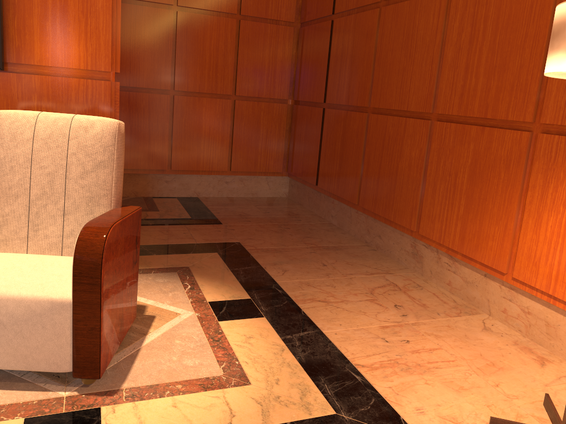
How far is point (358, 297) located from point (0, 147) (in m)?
1.99

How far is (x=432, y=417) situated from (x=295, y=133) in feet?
12.4

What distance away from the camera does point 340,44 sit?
14.2 feet

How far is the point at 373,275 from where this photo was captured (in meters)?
3.26

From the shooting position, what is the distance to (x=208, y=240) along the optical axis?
371 centimetres

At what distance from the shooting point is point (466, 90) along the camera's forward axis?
2880 mm

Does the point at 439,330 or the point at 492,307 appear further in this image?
the point at 492,307

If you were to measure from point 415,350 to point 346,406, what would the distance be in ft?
1.98

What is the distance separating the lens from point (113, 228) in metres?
1.82

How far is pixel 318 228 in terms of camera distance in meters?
4.33

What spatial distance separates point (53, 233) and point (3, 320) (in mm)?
450

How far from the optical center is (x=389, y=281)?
10.4 feet

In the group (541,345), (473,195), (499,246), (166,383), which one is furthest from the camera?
(473,195)

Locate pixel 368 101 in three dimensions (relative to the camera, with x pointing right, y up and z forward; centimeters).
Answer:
(68, 73, 390)

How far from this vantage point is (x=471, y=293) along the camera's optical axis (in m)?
2.90

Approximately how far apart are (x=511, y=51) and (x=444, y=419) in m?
1.86

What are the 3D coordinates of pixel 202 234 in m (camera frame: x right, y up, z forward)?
(-0.63, -0.33, 3.86)

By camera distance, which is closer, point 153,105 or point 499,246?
point 499,246

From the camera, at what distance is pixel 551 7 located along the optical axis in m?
2.35

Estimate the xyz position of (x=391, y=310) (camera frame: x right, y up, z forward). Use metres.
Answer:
(0.60, -0.66, 2.73)

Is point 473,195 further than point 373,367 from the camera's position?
Yes

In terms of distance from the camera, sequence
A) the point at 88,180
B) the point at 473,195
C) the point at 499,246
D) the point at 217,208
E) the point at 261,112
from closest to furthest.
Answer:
the point at 88,180
the point at 499,246
the point at 473,195
the point at 217,208
the point at 261,112

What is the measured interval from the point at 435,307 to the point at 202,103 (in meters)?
3.16
